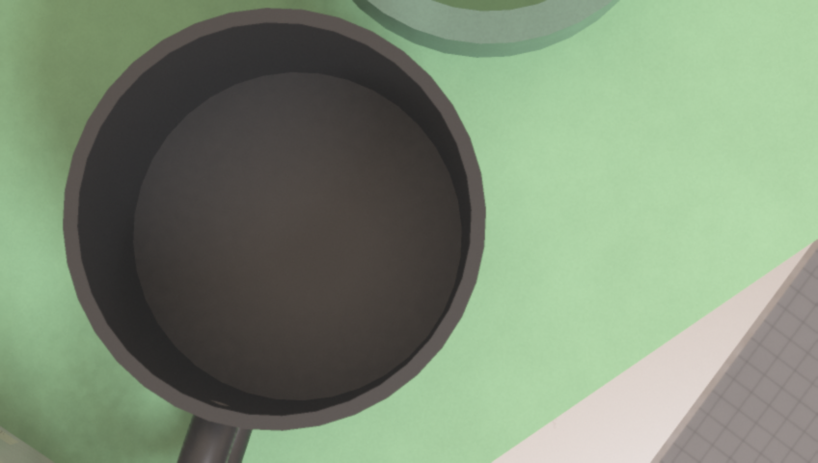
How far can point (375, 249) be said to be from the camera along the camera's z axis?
472 mm

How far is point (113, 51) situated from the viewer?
479mm

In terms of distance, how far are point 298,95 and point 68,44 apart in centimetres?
5.9

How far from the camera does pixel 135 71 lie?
39.5 centimetres

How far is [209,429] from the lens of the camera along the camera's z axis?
0.402 m

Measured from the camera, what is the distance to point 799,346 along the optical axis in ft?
3.708

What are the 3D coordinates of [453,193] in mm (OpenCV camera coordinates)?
(11, -9, 473)

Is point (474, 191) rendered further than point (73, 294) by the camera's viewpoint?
No

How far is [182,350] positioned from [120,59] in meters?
0.073

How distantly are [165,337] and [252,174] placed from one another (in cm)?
4.5

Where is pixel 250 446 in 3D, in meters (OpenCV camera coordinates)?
(-0.039, 0.052, 0.474)

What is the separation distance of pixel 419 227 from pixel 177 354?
0.066 meters

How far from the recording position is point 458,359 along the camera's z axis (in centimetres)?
47.5

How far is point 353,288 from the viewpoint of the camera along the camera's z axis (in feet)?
1.548

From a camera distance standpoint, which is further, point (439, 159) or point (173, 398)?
point (439, 159)

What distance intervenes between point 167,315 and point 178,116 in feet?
0.159

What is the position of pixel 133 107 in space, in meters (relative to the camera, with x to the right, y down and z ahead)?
(-0.059, -0.026, 0.414)

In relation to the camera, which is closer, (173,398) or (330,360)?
(173,398)

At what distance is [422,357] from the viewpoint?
1.287 feet

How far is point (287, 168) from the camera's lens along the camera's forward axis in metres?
0.473

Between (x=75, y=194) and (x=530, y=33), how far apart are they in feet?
0.393
